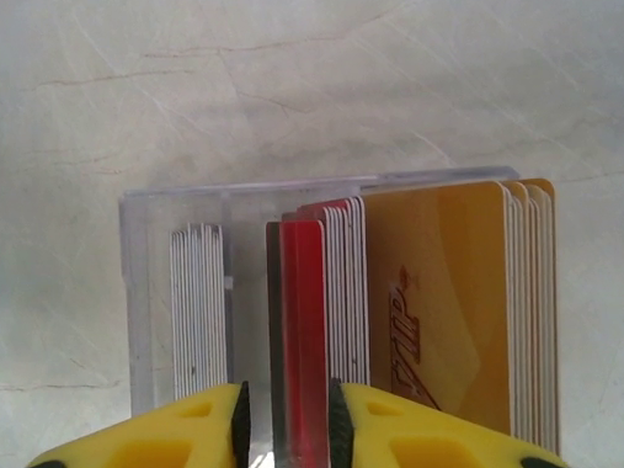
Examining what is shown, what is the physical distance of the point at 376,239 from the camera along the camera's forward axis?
0.121 metres

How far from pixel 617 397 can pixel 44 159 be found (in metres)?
0.220

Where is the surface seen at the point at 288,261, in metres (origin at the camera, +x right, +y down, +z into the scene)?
(-0.005, 0.006, 0.112)

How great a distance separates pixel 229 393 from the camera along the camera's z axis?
0.083 metres

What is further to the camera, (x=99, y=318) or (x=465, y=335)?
(x=99, y=318)

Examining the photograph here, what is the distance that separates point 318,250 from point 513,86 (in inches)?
3.89

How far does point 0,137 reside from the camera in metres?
0.187

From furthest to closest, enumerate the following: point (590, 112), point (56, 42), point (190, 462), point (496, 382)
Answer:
1. point (56, 42)
2. point (590, 112)
3. point (496, 382)
4. point (190, 462)

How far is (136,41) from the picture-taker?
17.8cm

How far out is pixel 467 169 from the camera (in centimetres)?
16.3

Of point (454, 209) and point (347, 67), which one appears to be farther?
point (347, 67)

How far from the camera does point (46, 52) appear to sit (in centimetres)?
18.3

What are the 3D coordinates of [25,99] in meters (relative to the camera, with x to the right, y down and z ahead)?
(-0.115, -0.054, 0.185)

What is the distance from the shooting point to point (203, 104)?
0.574ft

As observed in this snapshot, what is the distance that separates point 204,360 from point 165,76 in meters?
0.111

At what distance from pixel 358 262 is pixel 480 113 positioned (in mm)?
86

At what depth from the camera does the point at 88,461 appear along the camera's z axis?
0.204 feet

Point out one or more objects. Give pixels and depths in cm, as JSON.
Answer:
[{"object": "red card", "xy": [307, 347], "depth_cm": 10.7}]
